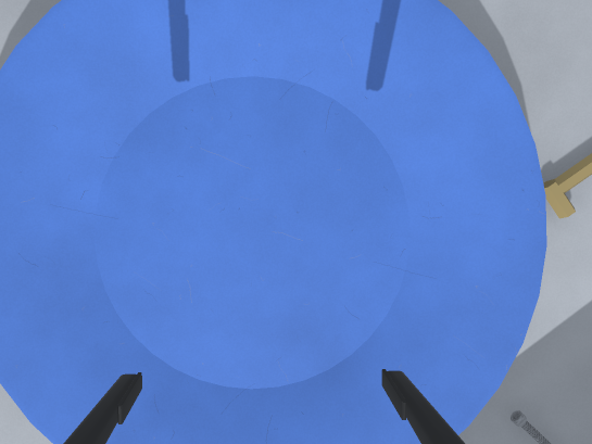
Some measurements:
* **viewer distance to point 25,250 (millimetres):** 196
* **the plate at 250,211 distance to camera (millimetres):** 209
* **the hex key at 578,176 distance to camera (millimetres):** 213
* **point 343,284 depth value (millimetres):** 216
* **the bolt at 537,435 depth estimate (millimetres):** 230
